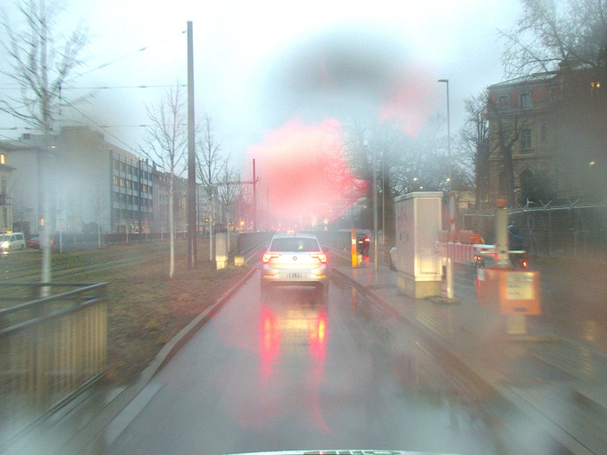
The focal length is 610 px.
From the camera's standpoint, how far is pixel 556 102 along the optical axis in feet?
13.9

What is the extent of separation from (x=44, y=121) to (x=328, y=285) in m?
7.34

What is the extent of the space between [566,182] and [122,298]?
11.2 meters

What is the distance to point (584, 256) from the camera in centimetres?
416

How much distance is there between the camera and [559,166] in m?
4.29

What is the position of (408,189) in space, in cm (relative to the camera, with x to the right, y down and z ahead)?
(222, -76, 1285)

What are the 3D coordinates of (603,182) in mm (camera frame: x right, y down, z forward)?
(2094, -299, 4221)

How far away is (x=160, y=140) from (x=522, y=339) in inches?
548

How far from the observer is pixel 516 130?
4487mm

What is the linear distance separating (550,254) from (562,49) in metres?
1.37

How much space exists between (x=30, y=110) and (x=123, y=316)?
11.4 feet

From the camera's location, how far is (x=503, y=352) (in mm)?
7233

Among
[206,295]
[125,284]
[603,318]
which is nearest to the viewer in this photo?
[603,318]

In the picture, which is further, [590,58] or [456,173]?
[456,173]

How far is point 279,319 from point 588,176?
1057 cm

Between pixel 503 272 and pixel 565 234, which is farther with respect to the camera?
pixel 503 272

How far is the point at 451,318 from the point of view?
11513 millimetres

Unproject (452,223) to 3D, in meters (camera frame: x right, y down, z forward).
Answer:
(2.71, -0.07, 11.04)

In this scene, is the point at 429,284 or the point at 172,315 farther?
the point at 429,284

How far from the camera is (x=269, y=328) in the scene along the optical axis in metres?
14.2

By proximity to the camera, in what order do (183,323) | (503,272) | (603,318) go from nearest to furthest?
(603,318), (503,272), (183,323)

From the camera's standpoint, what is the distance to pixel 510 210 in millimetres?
8401

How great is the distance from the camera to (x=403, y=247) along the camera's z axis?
45.7ft
